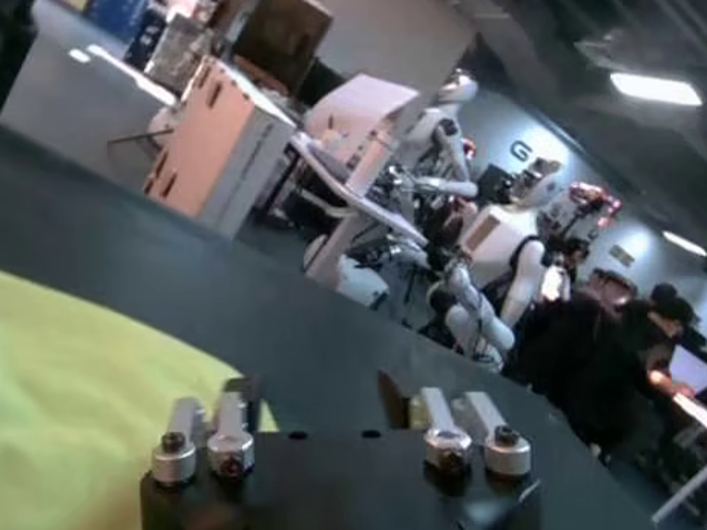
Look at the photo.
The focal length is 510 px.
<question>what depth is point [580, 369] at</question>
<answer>The depth is 3.10 metres.</answer>
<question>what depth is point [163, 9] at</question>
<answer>The depth is 6.49 metres.</answer>
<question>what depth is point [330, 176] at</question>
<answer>The depth is 1.47 metres.</answer>
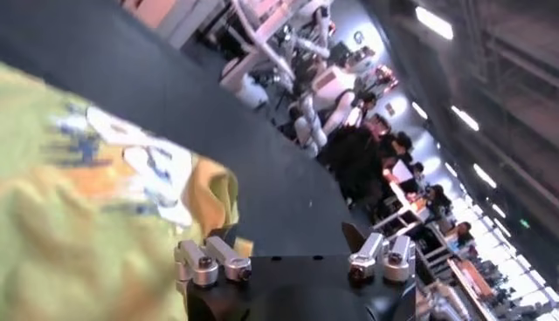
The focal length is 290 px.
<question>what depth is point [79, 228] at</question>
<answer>The depth is 0.20 metres.</answer>
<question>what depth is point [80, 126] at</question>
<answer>The depth is 0.25 metres.</answer>
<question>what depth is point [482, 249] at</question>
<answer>The depth is 4.44 metres.</answer>
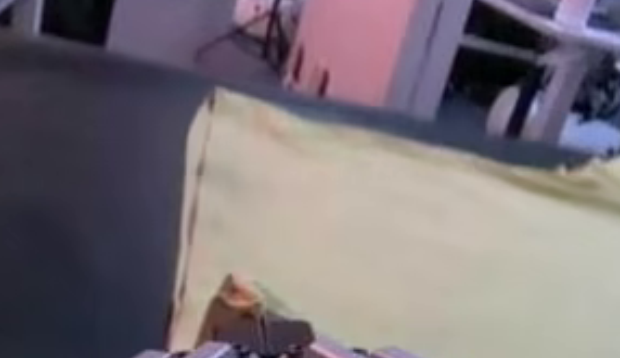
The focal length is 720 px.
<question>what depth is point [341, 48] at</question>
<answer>The depth is 1.62 metres.</answer>
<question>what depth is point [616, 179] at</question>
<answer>The depth is 0.69 metres.</answer>
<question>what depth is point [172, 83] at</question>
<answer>The depth is 0.62 metres.</answer>
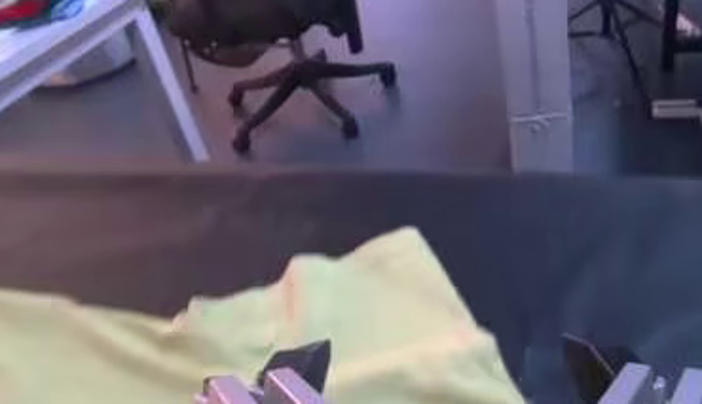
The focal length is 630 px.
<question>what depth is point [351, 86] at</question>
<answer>The depth is 2.41 metres.</answer>
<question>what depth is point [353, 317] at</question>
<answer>The depth is 0.38 metres.</answer>
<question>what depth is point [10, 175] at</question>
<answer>The depth is 0.62 metres.</answer>
